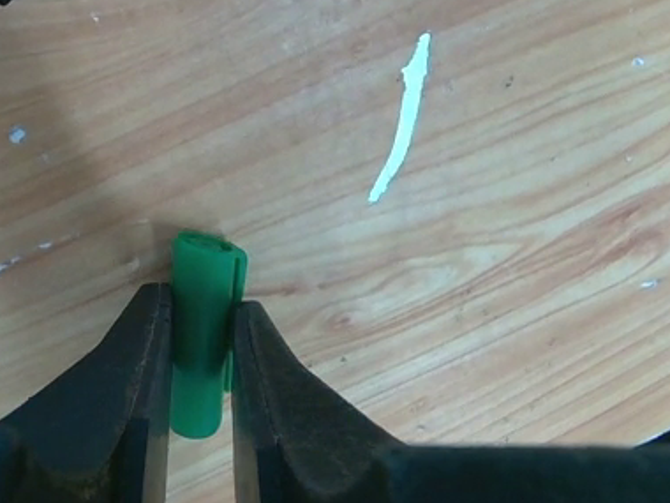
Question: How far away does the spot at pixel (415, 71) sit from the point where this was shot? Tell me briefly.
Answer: Depth: 14.9 cm.

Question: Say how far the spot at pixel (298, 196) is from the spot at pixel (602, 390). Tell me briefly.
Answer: Roughly 9.7 cm.

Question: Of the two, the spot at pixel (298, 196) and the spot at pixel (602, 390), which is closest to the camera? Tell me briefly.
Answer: That would be the spot at pixel (298, 196).

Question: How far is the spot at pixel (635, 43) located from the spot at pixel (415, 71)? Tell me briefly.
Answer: Approximately 4.8 cm.

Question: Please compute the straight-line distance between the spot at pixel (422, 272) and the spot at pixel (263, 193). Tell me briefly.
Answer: It comes to 4.1 cm.

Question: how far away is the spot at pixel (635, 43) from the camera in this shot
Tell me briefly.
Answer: 16.4 cm, roughly.

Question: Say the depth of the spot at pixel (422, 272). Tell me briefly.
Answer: About 16.7 cm from the camera.

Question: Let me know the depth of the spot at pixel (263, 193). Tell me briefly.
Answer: 14.8 cm, roughly.

